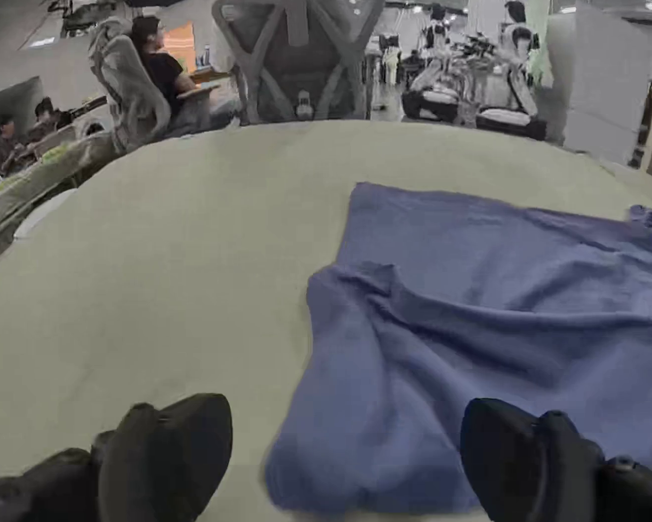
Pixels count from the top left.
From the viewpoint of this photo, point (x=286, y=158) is 0.515 m away.
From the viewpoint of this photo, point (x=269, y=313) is 0.215 m away.
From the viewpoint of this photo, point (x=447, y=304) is 0.185 m away.
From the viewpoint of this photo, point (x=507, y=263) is 0.231 m away.
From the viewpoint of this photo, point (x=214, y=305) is 0.226 m away.
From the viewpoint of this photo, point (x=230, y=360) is 0.182 m away.
